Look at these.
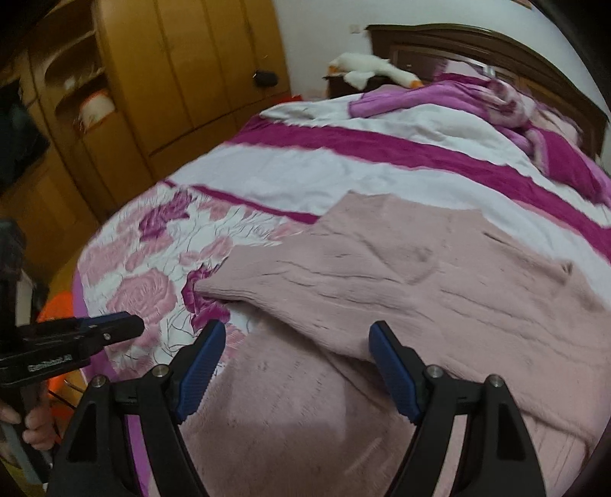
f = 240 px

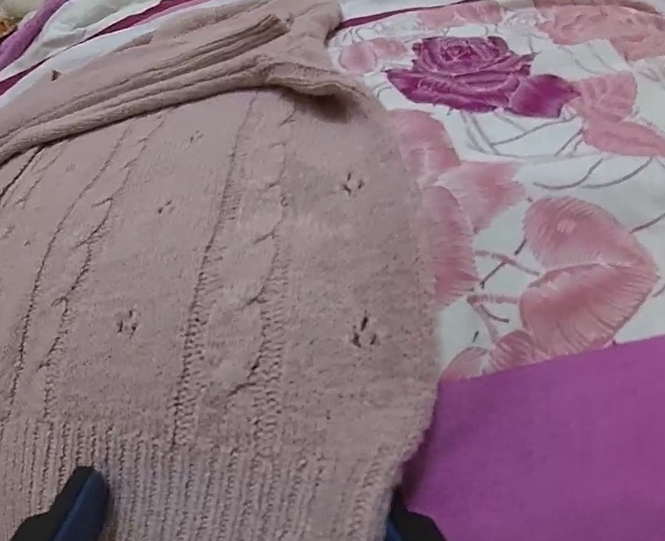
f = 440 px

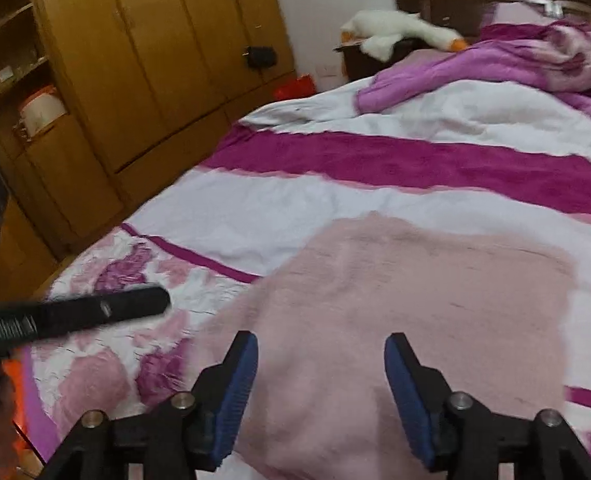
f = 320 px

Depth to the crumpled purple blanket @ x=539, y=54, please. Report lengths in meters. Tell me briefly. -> 0.396 m or so.
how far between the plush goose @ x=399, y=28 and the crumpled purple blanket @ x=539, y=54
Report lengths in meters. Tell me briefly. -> 1.223 m or so.
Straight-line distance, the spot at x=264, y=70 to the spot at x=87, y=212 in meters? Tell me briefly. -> Approximately 1.483 m.
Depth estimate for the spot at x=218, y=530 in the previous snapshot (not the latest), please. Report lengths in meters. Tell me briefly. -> Roughly 0.081 m.
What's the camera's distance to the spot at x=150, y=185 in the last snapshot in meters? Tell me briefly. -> 1.666 m or so.
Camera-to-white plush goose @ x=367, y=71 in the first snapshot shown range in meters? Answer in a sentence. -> The camera is 1.193 m from the white plush goose @ x=367, y=71 in the first snapshot shown.
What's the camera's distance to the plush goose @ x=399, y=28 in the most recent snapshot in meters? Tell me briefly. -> Maybe 1.348 m.
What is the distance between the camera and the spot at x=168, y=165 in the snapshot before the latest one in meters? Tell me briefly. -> Depth: 0.169 m.
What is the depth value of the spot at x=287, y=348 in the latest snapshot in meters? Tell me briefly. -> About 0.184 m.
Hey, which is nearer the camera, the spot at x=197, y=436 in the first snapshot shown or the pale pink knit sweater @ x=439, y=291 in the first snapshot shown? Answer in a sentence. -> The spot at x=197, y=436 in the first snapshot shown is nearer.
